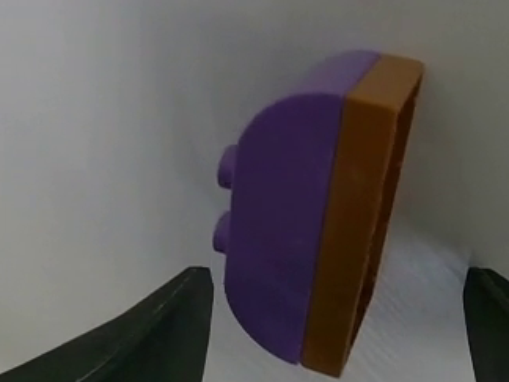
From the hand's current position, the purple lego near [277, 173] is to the left.
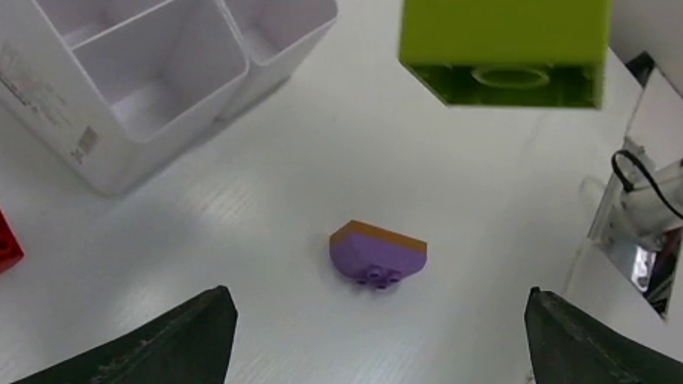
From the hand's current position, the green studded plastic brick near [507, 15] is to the right.
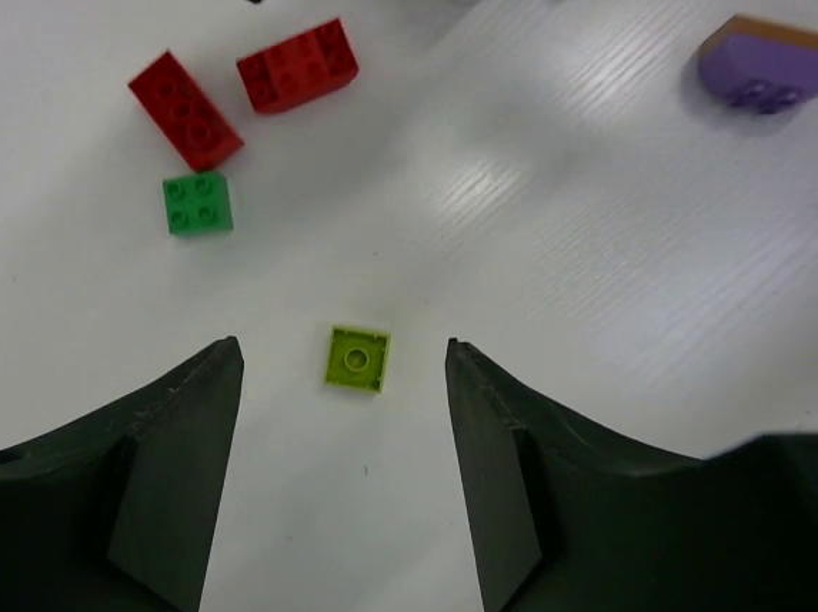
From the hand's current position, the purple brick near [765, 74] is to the right.
